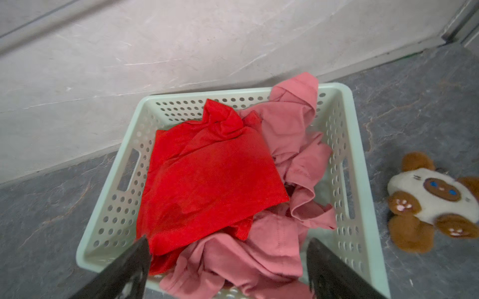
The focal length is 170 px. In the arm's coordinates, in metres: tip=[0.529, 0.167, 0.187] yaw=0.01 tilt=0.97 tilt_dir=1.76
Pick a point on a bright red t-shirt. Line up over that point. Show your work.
Bright red t-shirt: at (207, 181)
Going straight down, the gripper lands at: (253, 244)
Gap right in the image: about -0.057 m
Gap up in the image: about 0.072 m
Image right, in the arm's axes = (cos(yaw), sin(yaw)) = (cos(0.01), sin(0.01)) = (1.000, 0.010)
Image up, in the arm's axes = (-sin(yaw), cos(yaw)) = (-0.010, 1.000)
Move = gap right * image right + gap up * image up = -0.057 * (1.000, 0.010) + 0.072 * (-0.010, 1.000) = (-0.058, 0.071) m
Goal = tip + move = (0.529, 0.167) + (-0.058, 0.071) = (0.471, 0.238) m
Length of the move = sqrt((-0.058)^2 + 0.071^2) = 0.092 m
Lined up before moving (within 0.02 m)? 0.092 >= 0.02, so no
